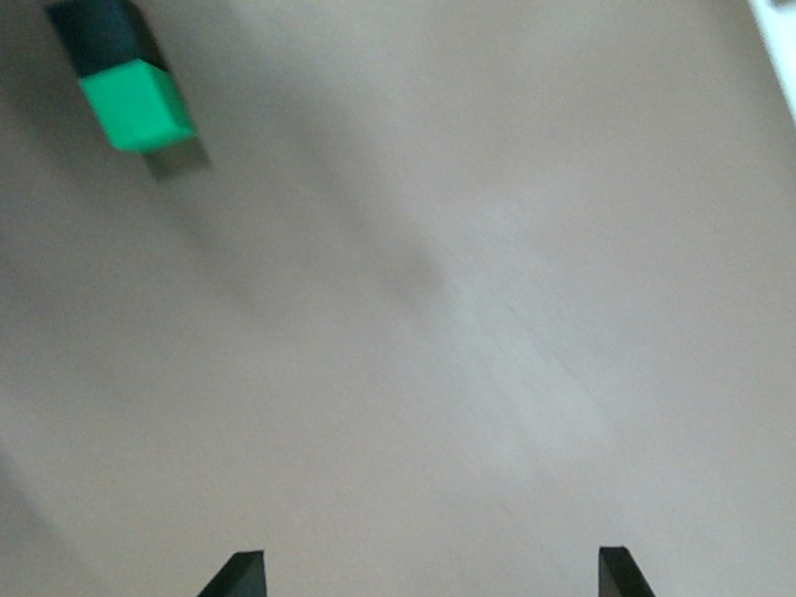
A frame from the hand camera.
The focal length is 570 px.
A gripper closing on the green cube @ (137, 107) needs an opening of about 0.044 m.
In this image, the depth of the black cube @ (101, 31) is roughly 0.285 m.
